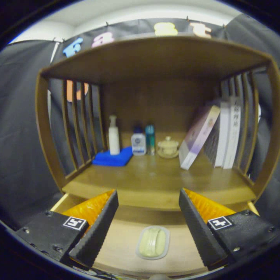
Input: Can you tell how far the blue folded cloth at column 113, row 158 is from the camera?
Output: around 46.4 centimeters
Input: How far is the blue folded cloth at column 113, row 158 located from the white pump bottle at column 113, row 136?
Output: around 12.0 centimeters
Input: Could you estimate how far the little lidded cup at column 168, row 147 is from the camera?
Output: around 45.8 centimeters
Input: At what distance from the camera does pixel column 120, row 188 appear?
Output: around 31.3 centimeters
